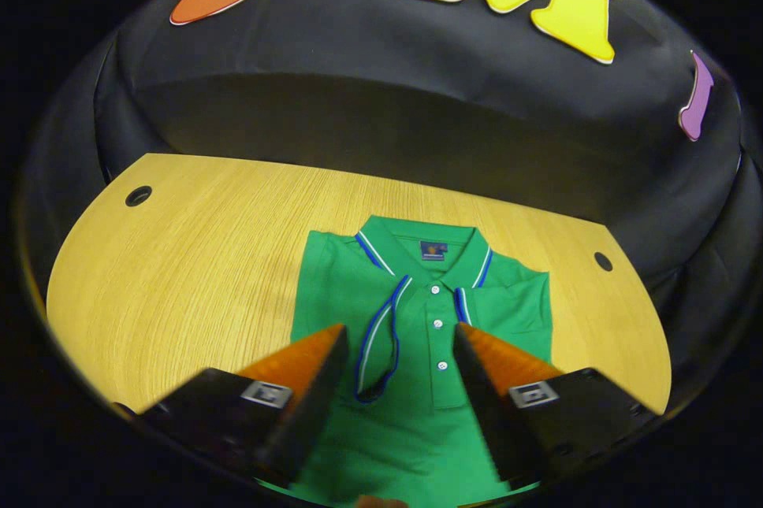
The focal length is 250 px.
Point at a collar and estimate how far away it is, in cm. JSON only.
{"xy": [379, 231], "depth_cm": 29.6}
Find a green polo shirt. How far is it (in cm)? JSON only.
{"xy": [407, 278], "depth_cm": 25.4}
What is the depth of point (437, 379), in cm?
18.6
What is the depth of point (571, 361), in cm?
21.4
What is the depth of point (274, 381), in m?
0.075
